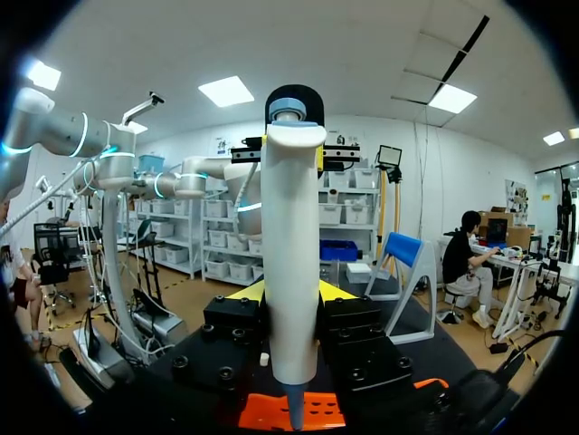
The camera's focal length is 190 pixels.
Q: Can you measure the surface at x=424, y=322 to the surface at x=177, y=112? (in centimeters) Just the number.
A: 370.1
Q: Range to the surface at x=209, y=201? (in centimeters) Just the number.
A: 248.1
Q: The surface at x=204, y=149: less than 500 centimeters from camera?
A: Yes.
